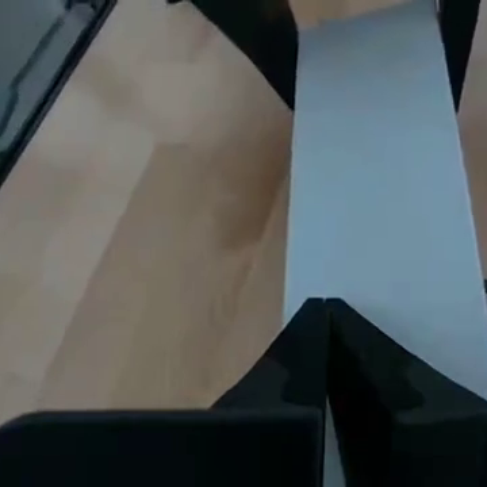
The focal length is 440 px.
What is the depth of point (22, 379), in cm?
19.6
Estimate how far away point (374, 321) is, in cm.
10.1
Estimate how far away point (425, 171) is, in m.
0.115
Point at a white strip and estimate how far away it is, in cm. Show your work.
Location: (382, 241)
Opposite edges: (288, 230), (468, 200)
Apparent span = sqrt((468 - 288)^2 + (230 - 200)^2) = 182 px
Real span: about 4.6 cm
Distance = focal length * real span / apparent span = 440 * 4.6 / 182 = 11.1 cm
